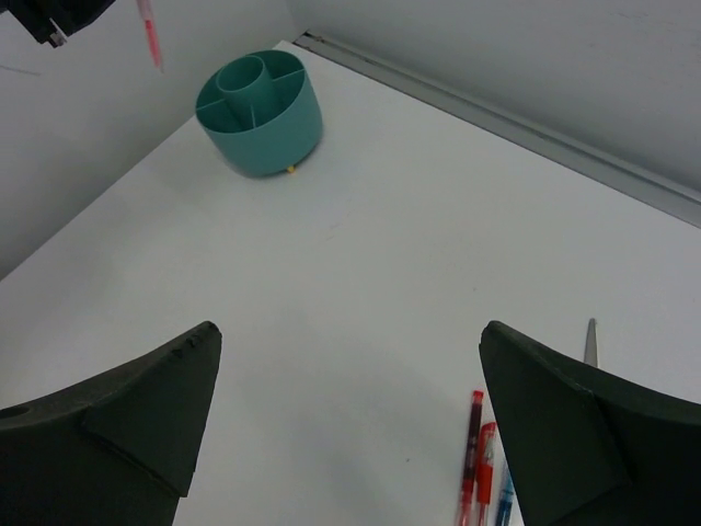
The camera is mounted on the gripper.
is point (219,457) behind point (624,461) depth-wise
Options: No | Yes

Yes

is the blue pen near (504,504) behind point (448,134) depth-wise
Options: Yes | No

No

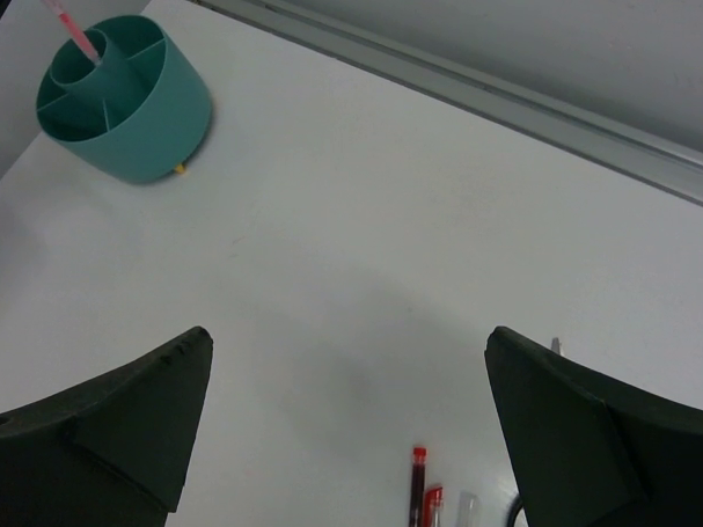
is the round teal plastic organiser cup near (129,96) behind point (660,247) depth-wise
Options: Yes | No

Yes

